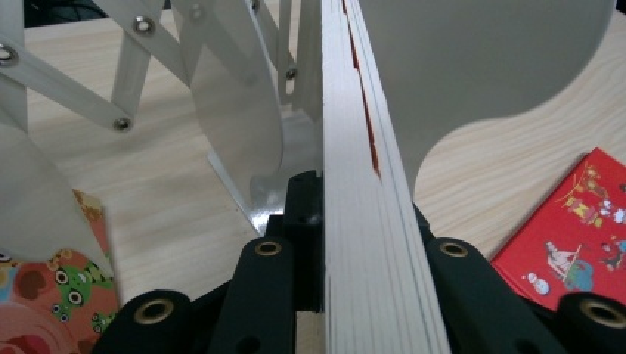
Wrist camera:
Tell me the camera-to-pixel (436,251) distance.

Around 6.9 cm

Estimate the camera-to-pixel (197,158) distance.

Around 22.5 cm

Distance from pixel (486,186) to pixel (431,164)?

Around 4.4 cm

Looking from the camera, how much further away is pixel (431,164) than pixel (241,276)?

Around 18.5 cm

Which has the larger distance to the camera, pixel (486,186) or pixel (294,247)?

Pixel (486,186)

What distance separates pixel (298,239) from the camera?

Around 7.9 cm

